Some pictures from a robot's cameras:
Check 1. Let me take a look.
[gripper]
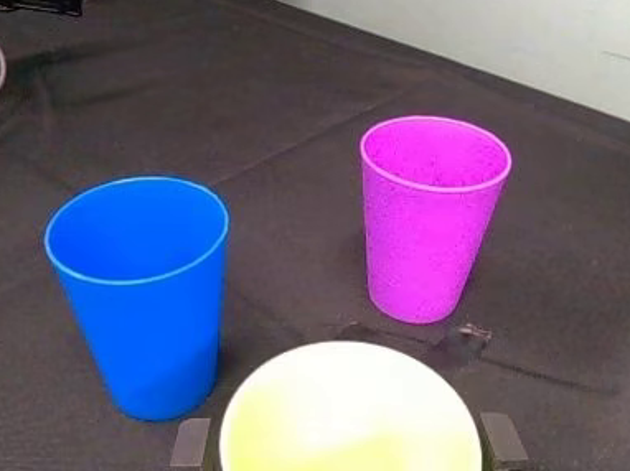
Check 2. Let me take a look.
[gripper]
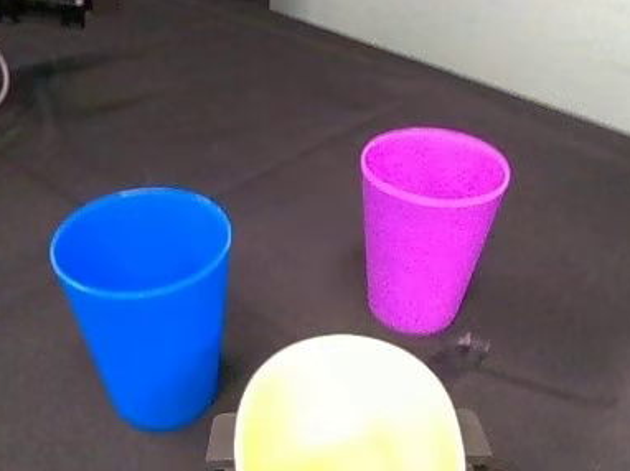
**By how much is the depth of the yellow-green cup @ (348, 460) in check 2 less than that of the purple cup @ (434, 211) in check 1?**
0.075 m

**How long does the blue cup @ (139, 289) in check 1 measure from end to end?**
0.094 m

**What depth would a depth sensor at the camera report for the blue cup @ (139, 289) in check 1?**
0.208 m

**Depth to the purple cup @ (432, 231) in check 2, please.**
0.265 m

